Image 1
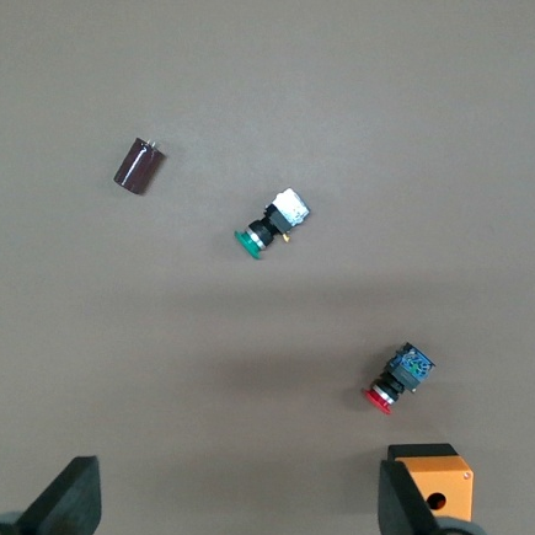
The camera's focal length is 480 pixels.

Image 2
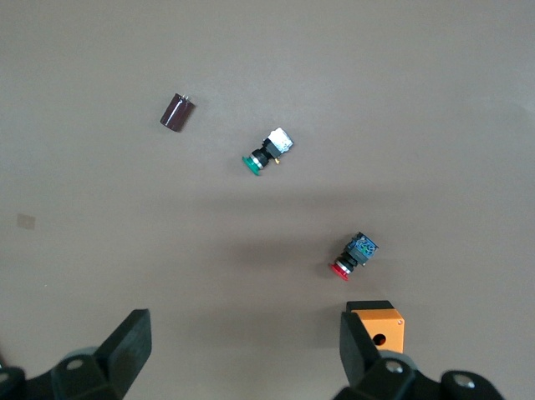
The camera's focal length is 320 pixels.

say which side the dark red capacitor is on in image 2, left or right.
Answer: left
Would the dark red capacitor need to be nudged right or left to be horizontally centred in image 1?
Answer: right
